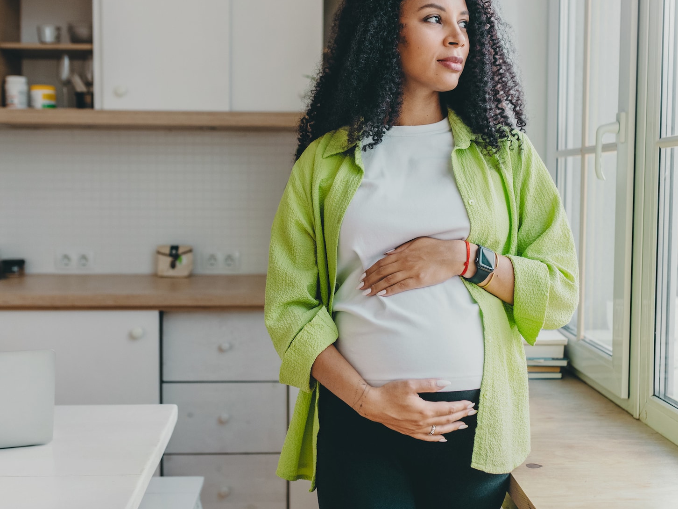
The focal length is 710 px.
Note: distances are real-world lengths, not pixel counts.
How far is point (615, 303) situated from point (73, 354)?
1676 millimetres

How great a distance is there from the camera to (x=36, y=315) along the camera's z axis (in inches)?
91.0

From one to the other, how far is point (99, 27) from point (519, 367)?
1973 millimetres

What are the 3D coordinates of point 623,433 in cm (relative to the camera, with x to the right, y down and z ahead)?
(61, 38, 152)

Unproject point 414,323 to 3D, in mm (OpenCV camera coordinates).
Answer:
(124, 112, 1164)

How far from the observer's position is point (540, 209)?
1.27m

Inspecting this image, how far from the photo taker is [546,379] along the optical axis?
1.96 meters

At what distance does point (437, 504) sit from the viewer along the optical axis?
1188 millimetres

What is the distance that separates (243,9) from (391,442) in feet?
6.01

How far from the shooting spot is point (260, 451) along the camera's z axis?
2395mm

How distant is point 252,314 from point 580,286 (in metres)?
1.04

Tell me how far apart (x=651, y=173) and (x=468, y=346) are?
0.67 metres

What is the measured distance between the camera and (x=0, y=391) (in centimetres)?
118

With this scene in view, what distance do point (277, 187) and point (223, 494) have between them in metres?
1.21

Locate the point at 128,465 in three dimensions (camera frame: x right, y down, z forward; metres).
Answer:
(-0.34, 0.34, 1.15)

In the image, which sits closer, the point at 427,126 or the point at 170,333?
the point at 427,126

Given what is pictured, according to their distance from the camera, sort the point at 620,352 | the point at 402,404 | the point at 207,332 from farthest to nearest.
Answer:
1. the point at 207,332
2. the point at 620,352
3. the point at 402,404

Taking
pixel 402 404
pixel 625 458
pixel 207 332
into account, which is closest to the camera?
pixel 402 404

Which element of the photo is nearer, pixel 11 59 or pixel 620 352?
pixel 620 352

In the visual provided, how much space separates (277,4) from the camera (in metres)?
2.52

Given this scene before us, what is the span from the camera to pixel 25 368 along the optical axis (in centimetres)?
120

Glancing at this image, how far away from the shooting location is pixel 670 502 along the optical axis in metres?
1.18
